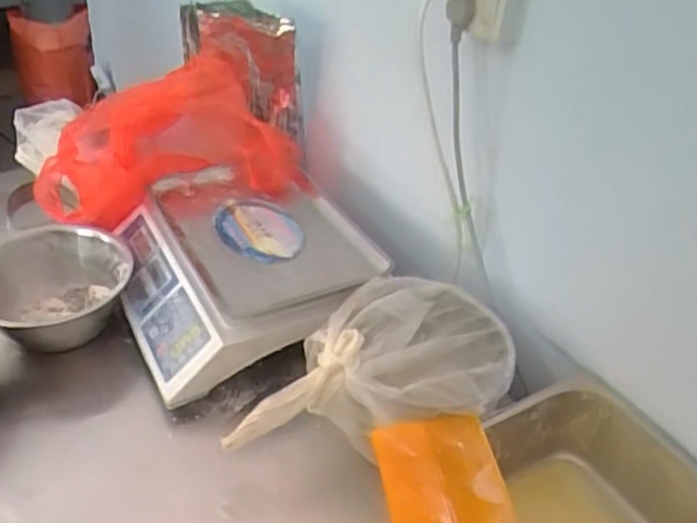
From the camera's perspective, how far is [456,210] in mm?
837

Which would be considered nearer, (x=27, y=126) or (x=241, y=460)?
(x=241, y=460)

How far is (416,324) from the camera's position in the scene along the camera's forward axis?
779mm

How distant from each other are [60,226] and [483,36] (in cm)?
62.7

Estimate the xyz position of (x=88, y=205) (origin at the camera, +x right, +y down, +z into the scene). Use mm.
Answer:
(-380, -82, 991)

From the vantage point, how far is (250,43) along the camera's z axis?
1.035 meters

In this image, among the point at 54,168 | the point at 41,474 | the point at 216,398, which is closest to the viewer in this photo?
the point at 41,474

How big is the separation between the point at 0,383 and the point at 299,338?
39.8 cm

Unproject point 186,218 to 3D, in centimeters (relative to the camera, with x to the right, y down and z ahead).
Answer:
(-23.4, -6.2, 98.1)

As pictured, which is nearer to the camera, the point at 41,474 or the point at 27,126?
the point at 41,474

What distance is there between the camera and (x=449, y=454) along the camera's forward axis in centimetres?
66.5

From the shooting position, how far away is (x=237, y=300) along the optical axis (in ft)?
2.773

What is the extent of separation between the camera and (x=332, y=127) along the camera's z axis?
1.119 m

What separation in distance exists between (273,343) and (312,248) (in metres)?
0.149

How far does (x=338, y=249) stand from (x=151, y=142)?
368mm

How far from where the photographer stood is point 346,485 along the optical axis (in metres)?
0.747

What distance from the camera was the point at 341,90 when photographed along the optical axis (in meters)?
1.084

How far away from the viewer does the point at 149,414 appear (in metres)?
0.833

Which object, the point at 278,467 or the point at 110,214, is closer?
the point at 278,467

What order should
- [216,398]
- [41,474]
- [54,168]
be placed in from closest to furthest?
[41,474]
[216,398]
[54,168]

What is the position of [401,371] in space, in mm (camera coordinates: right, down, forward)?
(55, 116, 730)

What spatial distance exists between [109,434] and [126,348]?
0.135 m

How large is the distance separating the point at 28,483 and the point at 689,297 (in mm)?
800
